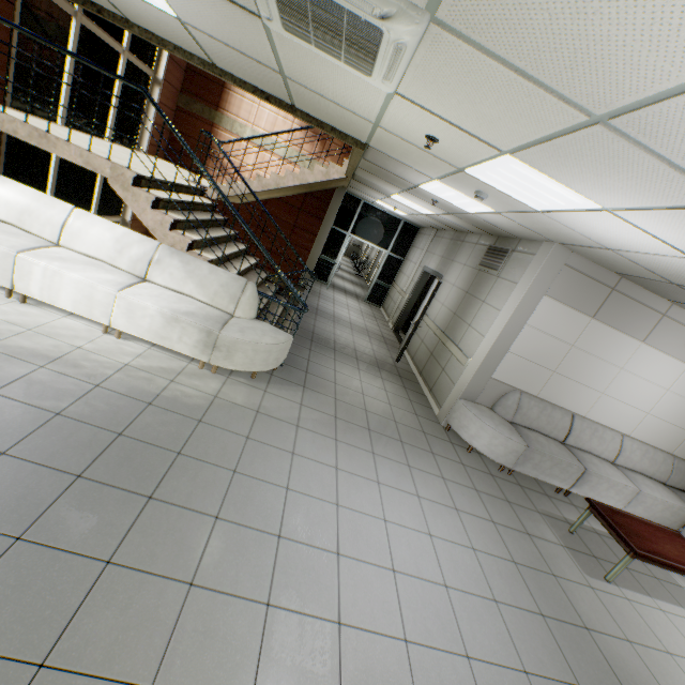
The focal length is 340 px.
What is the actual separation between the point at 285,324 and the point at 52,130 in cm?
437

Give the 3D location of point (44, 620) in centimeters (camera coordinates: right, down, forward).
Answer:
(-148, 138, 170)

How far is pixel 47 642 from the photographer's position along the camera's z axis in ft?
5.37

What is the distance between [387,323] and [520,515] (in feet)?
25.0

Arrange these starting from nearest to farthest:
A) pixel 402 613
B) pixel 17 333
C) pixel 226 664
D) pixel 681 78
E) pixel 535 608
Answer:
pixel 681 78, pixel 226 664, pixel 402 613, pixel 535 608, pixel 17 333

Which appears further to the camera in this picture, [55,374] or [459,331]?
[459,331]

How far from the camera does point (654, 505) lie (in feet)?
17.9

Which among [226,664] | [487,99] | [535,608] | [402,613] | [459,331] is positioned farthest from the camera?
[459,331]

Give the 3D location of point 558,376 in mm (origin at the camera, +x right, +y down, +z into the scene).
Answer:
(3547, 554, 5633)

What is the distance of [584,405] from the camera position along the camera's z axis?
584cm

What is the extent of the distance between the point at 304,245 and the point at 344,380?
6.12m

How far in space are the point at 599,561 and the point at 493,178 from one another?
471 centimetres

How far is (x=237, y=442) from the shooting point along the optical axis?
339 cm

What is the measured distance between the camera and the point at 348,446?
413 centimetres

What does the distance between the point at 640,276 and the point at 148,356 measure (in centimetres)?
633

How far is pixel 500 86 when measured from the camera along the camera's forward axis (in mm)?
1857

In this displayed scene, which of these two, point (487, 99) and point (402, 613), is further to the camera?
point (402, 613)

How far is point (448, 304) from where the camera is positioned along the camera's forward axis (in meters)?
7.54

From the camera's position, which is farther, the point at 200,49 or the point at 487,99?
the point at 200,49

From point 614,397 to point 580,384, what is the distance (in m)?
0.70

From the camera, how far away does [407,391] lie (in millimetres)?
6621

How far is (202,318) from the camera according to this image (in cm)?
414

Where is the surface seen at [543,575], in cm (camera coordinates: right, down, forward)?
(208, 241, 355)
